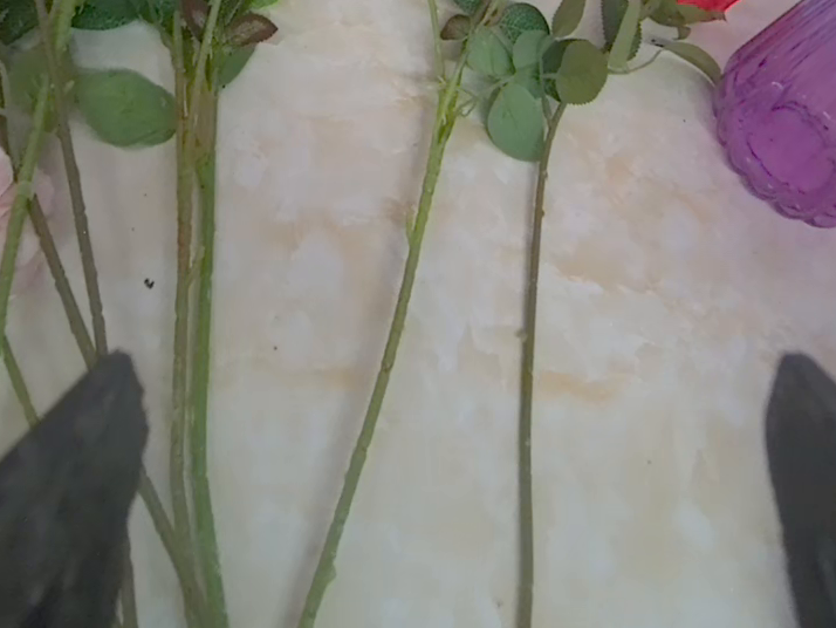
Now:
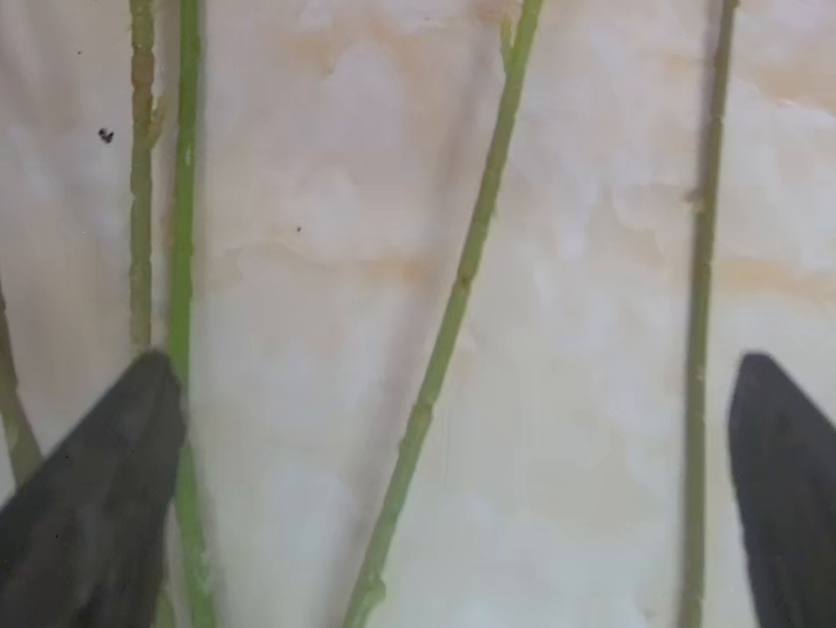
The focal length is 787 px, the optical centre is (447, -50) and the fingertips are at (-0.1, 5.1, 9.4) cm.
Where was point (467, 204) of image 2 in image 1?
[384, 332]
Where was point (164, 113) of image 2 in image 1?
[196, 264]
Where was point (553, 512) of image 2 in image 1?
[438, 535]
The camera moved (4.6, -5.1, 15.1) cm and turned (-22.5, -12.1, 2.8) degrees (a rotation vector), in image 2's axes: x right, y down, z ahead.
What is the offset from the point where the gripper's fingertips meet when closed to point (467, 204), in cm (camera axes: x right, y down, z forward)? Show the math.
In image 1: (384, 332)
Lens distortion: small, but non-square pixels can throw off triangulation
Estimated depth ≈ 21.1 cm
Right of the camera ≈ 0.5 cm
Down from the camera ≈ 6.4 cm
Offset = (right, down, depth) - fingertips = (0.5, 6.4, 21.1) - (-0.1, 5.1, 9.4) = (0.6, 1.3, 11.7) cm
Between the fingers? no
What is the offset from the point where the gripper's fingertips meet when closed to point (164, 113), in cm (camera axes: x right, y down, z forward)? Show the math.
In image 1: (196, 264)
Lens distortion: small
With the camera's turn undone = (196, 264) rotated by (22.5, 12.1, -2.8) degrees = (390, -60)
Shift in x = 390 - 164 = 226 px
Pixels from centre = 390 - 447 = -57 px
Depth = (focal length * move right - pixels from centre * move ahead) / shift = (787 * 4.6 - (-57) * 15.1) / 226 = (3620.2 - (-860.7)) / 226 = 4480.9 / 226 = 19.8 cm
Right of the camera ≈ -7.1 cm
Down from the camera ≈ 3.8 cm
Offset = (right, down, depth) - fingertips = (-7.1, 3.8, 19.8) - (-0.1, 5.1, 9.4) = (-7.0, -1.3, 10.4) cm
Between the fingers? no
